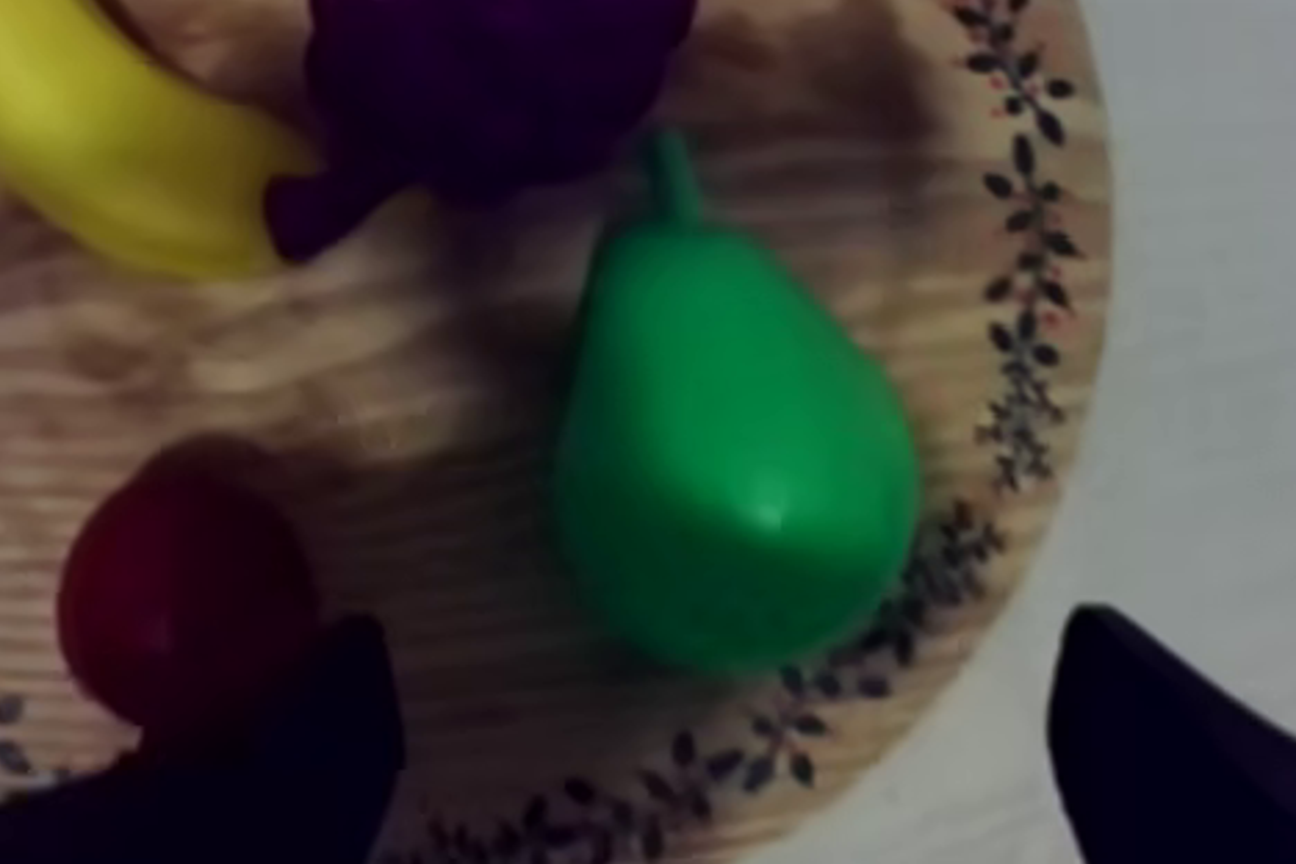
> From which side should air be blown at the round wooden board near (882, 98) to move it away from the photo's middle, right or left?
left
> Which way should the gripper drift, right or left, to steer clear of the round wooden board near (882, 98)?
left
